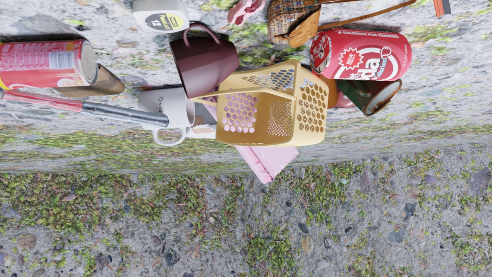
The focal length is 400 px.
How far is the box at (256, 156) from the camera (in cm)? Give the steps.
Endpoints: (204, 105), (298, 153)
True size ≈ 21.2 cm
Apparent size = √((298 − 204)² + (153 − 105)²) = 106 px
Depth = focal length × true size ÷ apparent size = 400 × 21.2 ÷ 106 = 80.0 cm
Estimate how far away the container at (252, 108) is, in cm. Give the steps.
Endpoints: (191, 99), (328, 99)
True size ≈ 21.9 cm
Apparent size = 328 − 191 = 137 px
Depth = focal length × true size ÷ apparent size = 400 × 21.9 ÷ 137 = 63.9 cm
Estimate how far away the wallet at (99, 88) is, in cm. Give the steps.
Endpoints: (53, 88), (122, 82)
True size ≈ 12.6 cm
Apparent size = √((122 − 53)² + (88 − 82)²) = 69 px
Depth = focal length × true size ÷ apparent size = 400 × 12.6 ÷ 69 = 73.0 cm
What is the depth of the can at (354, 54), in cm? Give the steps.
Endpoints: (309, 52), (412, 57)
True size ≈ 15.6 cm
Apparent size = √((412 − 309)² + (57 − 52)²) = 103 px
Depth = focal length × true size ÷ apparent size = 400 × 15.6 ÷ 103 = 60.6 cm
